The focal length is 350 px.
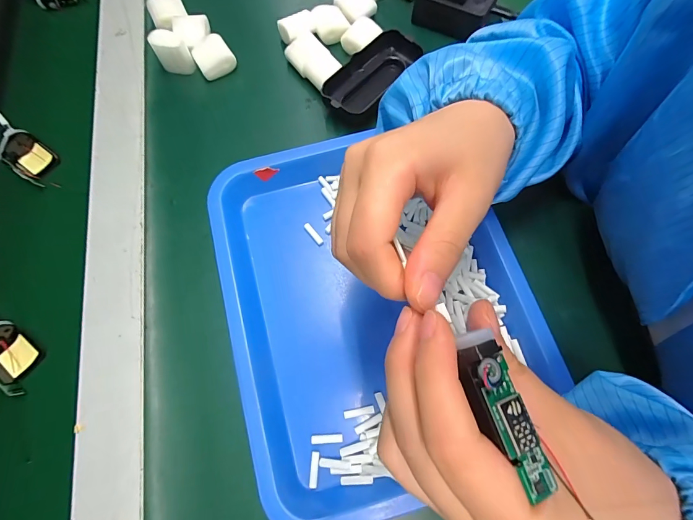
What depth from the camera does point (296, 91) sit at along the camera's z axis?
14.65 inches

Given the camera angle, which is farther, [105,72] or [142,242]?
[105,72]

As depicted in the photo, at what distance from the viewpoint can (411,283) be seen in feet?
0.437

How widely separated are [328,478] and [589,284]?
25.7 centimetres

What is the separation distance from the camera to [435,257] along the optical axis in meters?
0.136

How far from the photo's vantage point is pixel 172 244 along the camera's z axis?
1.025 feet

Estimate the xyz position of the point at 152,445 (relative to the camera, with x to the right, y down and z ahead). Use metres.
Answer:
(-0.141, 0.135, 0.257)

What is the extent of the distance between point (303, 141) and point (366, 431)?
0.273 metres

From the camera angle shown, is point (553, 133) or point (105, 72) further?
point (105, 72)

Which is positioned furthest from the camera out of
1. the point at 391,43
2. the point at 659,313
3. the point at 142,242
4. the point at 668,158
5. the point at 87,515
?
the point at 391,43

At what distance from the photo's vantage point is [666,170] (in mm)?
195

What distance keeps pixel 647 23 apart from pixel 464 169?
156mm

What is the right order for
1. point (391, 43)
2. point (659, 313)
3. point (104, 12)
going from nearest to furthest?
point (659, 313), point (391, 43), point (104, 12)

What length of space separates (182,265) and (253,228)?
0.231ft

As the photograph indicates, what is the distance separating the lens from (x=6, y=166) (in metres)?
0.335

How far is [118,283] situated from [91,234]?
54 millimetres

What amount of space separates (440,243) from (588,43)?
0.212 meters

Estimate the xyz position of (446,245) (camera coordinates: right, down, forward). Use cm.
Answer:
(3.9, -0.6, 13.7)

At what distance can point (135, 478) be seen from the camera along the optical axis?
25.1 centimetres

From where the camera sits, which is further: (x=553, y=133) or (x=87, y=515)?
(x=87, y=515)

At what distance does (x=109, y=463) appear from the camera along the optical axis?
0.254 meters

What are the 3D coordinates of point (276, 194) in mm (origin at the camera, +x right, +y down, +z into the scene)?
(-64, -61, 325)

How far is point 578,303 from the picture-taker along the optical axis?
293mm
